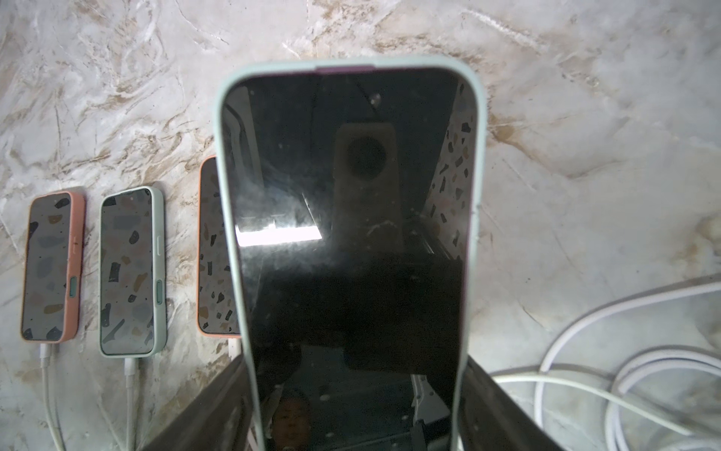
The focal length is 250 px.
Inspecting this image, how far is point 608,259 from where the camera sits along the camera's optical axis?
16.0 cm

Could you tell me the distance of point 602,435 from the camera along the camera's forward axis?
0.151 meters

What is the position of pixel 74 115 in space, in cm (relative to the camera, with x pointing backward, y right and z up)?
(-30.2, -33.7, 12.0)

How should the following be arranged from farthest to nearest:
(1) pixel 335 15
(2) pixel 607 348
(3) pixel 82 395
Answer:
(3) pixel 82 395 > (1) pixel 335 15 > (2) pixel 607 348

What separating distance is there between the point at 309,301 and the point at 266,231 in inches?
1.00

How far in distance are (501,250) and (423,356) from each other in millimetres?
123

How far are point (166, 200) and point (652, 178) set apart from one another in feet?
1.276

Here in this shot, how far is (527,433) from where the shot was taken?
0.198 feet

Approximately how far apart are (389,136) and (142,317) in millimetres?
283

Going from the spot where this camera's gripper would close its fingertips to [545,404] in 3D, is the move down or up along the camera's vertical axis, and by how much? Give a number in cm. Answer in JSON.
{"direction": "down", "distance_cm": 5.5}

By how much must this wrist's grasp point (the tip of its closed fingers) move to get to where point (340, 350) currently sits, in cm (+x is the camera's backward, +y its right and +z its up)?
(0.9, -0.6, 1.1)

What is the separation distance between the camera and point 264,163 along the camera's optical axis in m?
0.073

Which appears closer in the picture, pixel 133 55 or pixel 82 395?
pixel 82 395

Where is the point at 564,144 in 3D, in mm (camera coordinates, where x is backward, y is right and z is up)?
(-173, 143, 50)

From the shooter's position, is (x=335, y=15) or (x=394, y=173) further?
(x=335, y=15)

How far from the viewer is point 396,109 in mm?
69

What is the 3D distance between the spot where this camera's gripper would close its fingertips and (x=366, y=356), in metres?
0.013

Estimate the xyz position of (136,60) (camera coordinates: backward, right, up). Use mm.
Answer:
(-286, -247, 172)

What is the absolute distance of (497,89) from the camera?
18.7 cm

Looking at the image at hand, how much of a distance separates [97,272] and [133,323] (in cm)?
8.4

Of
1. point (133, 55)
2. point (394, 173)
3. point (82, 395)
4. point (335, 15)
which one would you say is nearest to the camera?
point (394, 173)

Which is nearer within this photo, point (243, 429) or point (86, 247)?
point (243, 429)

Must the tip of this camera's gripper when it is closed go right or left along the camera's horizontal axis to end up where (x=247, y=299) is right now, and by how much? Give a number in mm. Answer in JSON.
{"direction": "left", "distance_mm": 35}

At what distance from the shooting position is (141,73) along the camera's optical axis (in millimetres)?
282

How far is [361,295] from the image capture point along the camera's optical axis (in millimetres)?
82

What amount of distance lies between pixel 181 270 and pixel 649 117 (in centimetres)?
37.9

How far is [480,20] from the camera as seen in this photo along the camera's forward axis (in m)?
0.195
